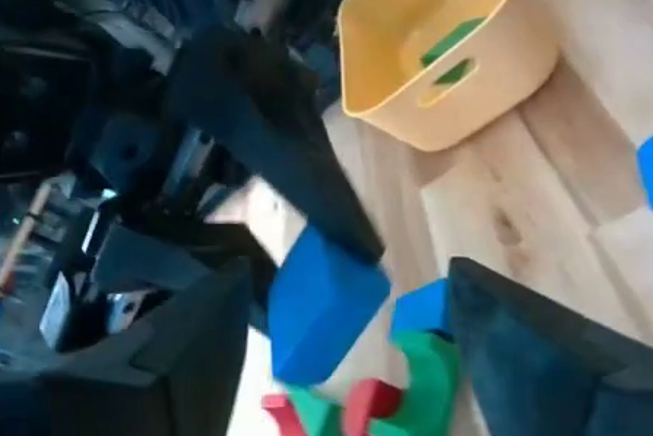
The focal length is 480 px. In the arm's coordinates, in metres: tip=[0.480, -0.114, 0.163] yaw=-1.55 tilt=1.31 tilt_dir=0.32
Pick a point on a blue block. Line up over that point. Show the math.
Blue block: pixel (323, 303)
Where the gripper would land: (360, 285)
Error right in the image ≈ -0.008 m
Error up in the image ≈ -0.003 m
Image right, in the arm's axes = (cos(yaw), sin(yaw)) = (cos(-1.55), sin(-1.55)) = (0.021, -1.000)
Image up, in the arm's axes = (-sin(yaw), cos(yaw)) = (1.000, 0.021)
Move = error right * image right + error up * image up = -0.008 * (0.021, -1.000) + (-0.003) * (1.000, 0.021) = (-0.003, 0.008) m
Target = tip + move = (0.480, -0.114) + (-0.003, 0.008) = (0.477, -0.106) m
Distance to move = sqrt((-0.003)^2 + 0.008^2) = 0.009 m
Lined up before the move (within 0.02 m)? 0.009 < 0.02, so yes
